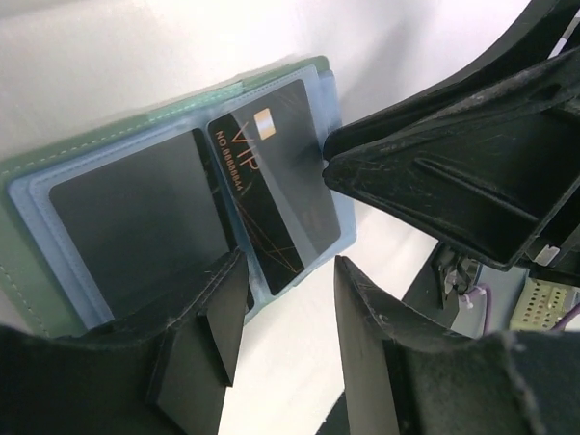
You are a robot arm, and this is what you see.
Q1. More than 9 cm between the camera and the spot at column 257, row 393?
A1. yes

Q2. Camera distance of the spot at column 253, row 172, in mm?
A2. 157

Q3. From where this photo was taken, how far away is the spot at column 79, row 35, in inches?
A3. 4.3

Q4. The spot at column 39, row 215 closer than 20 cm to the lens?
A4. yes

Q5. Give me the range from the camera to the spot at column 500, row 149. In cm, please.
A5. 13.8

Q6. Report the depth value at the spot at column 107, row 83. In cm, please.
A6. 11.8

